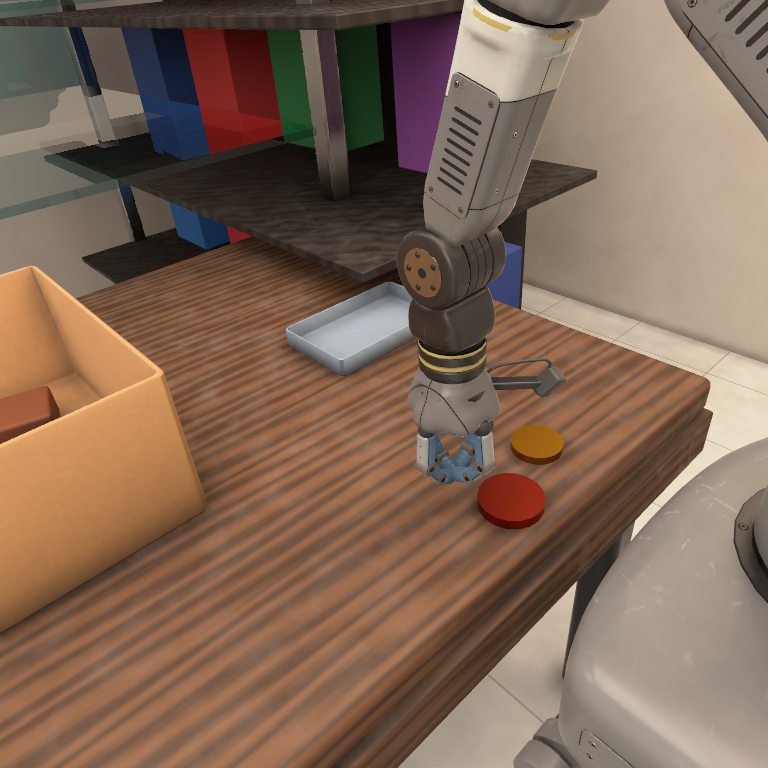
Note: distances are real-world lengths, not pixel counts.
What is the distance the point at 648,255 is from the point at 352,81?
141.6cm

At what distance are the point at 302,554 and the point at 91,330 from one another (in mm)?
359

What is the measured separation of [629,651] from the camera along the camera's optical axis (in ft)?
1.039

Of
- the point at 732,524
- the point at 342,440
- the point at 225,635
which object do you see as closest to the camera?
the point at 732,524

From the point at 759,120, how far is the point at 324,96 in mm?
1024

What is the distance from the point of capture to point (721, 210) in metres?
1.951

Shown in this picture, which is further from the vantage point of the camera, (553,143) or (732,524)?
(553,143)

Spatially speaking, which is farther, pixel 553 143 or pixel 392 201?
pixel 553 143

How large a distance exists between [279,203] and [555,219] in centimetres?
148.0

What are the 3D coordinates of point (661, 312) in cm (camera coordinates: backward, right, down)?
(-225.9, 102.5, -26.4)

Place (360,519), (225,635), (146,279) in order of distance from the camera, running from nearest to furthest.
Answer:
(225,635)
(360,519)
(146,279)

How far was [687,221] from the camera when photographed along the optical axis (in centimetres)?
204.6

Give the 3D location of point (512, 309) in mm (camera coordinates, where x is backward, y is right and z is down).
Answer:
(-994, 209, -121)

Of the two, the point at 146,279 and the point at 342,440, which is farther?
the point at 146,279

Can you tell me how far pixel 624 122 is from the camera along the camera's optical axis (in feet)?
6.758

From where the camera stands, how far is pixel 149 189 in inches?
57.74

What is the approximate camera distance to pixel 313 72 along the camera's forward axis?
1.140 meters

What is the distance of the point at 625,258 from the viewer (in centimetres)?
227.3

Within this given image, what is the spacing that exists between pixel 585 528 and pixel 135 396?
0.485 metres

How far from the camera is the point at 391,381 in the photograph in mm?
848

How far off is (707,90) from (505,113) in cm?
186.6

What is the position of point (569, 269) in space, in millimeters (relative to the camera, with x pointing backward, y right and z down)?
(-2479, 752, -464)

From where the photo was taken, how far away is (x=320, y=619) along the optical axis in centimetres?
54.5
